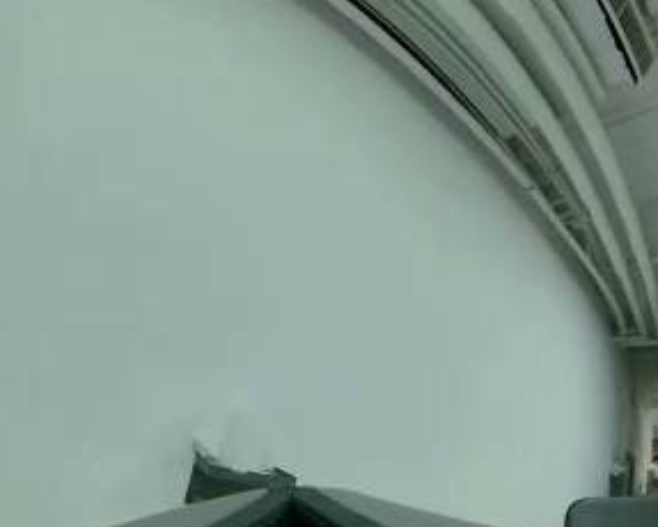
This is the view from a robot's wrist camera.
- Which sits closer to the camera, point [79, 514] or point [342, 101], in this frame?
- point [79, 514]
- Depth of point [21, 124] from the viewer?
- 18.7 inches
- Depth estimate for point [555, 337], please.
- 71.5 inches
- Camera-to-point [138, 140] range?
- 24.1 inches
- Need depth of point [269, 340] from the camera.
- 26.6 inches
